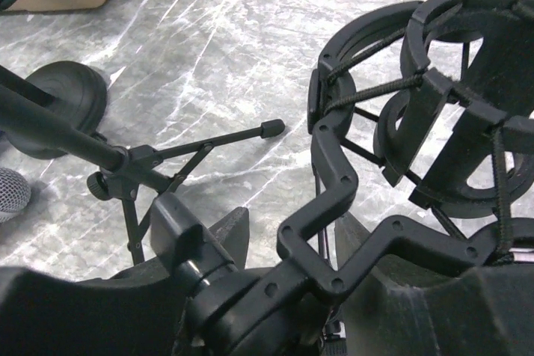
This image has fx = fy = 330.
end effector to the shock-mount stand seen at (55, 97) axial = 187mm
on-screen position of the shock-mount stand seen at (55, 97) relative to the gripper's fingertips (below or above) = above
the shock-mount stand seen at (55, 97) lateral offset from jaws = left: 246mm
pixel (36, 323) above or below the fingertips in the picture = below
